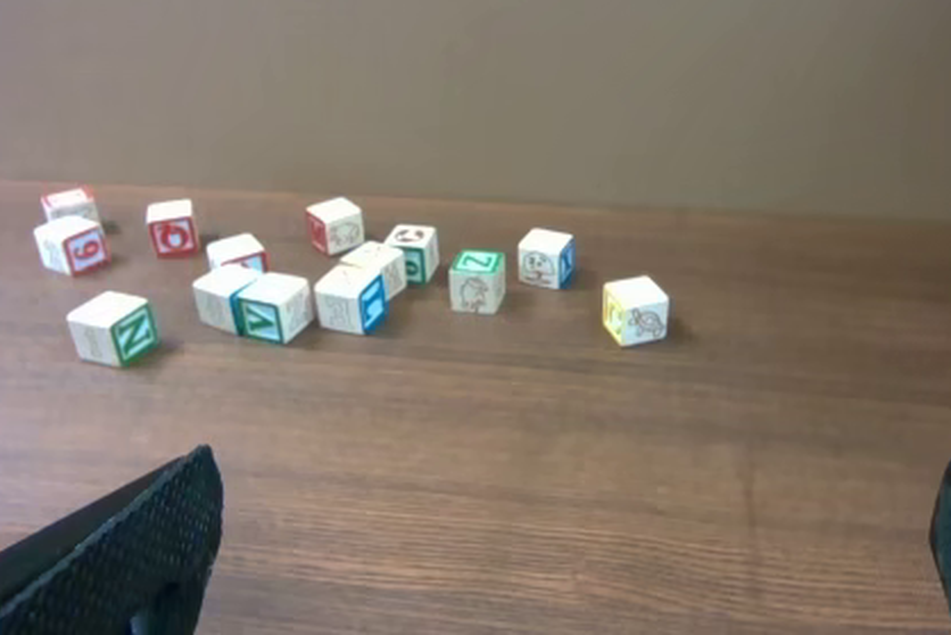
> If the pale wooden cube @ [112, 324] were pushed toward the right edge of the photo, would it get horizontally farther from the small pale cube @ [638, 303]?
no
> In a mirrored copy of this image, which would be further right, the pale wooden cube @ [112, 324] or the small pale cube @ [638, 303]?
the pale wooden cube
